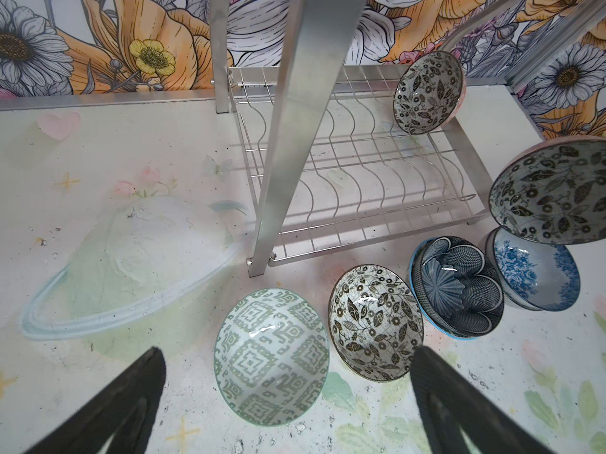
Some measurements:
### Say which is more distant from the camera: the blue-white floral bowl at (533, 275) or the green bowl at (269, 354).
The blue-white floral bowl.

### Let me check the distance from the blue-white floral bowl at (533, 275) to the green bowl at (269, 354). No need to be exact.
40 cm.

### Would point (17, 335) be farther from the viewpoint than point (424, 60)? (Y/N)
N.

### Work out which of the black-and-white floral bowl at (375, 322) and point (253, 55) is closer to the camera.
The black-and-white floral bowl at (375, 322).

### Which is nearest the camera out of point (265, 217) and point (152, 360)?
Point (152, 360).

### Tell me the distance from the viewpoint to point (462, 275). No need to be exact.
38 cm.

